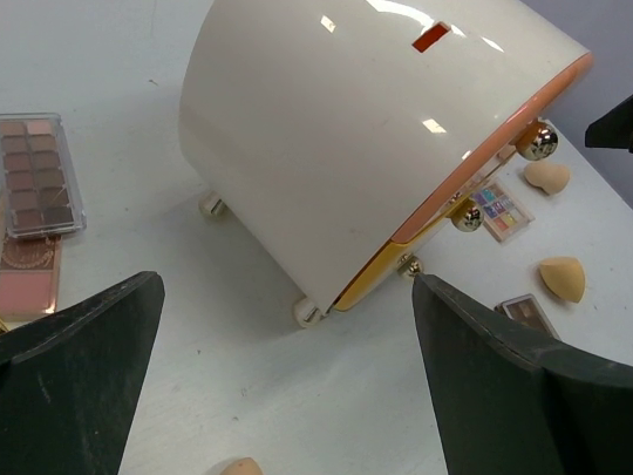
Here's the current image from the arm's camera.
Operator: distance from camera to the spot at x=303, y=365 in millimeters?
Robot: 370mm.
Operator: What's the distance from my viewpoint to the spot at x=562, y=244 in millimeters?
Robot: 580mm.
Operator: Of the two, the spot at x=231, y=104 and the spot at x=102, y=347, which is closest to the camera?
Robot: The spot at x=102, y=347.
